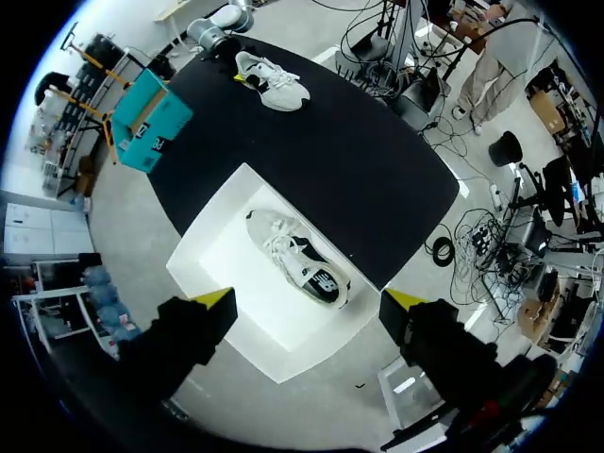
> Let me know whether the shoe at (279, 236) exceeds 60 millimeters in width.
Yes
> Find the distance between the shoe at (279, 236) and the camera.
The shoe at (279, 236) sits about 407 millimeters away.
